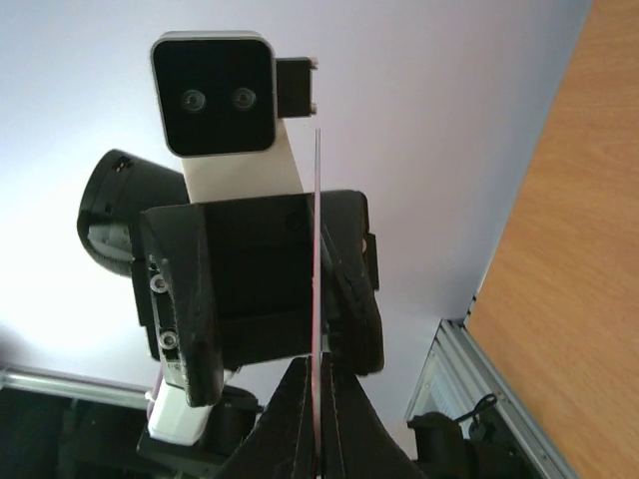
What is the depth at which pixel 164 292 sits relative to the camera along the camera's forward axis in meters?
0.149

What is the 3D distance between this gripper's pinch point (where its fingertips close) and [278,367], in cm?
74.6

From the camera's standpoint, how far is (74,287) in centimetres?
72.2

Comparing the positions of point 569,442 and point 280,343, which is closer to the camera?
point 280,343

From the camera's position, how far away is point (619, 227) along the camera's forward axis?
1.410 ft

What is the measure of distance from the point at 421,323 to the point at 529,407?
299 millimetres

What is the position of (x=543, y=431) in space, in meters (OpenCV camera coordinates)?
(0.278, 0.239, 0.475)

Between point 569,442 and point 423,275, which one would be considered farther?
point 423,275

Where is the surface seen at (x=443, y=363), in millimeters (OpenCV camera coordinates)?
(244, 243, 749)

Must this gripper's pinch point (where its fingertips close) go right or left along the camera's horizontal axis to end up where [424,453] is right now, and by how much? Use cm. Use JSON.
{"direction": "right", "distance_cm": 13.0}

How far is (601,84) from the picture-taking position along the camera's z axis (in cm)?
50.0

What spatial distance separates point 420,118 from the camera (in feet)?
2.164

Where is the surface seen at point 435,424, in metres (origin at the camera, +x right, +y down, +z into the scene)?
(0.149, 0.235, 0.487)

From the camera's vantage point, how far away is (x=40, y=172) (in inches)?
25.34

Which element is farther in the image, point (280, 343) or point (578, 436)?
point (578, 436)

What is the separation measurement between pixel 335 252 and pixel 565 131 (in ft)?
1.887

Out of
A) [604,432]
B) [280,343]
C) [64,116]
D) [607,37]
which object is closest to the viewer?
[280,343]

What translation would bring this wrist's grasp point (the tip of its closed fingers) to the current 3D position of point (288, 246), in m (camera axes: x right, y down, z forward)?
(-0.012, -0.030, 0.065)

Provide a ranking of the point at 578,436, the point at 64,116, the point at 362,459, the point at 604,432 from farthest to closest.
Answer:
the point at 64,116, the point at 578,436, the point at 604,432, the point at 362,459

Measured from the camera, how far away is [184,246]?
11.7 cm

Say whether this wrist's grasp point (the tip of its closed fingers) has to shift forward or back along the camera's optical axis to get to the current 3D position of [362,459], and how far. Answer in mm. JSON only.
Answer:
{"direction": "back", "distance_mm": 42}

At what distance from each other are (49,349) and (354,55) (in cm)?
79.2

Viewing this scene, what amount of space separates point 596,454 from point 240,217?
1.526 ft

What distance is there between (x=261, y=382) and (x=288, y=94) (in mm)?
755

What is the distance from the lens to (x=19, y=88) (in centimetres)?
59.8

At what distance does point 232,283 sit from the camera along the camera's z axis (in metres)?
0.158

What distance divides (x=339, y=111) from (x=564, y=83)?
33.6cm
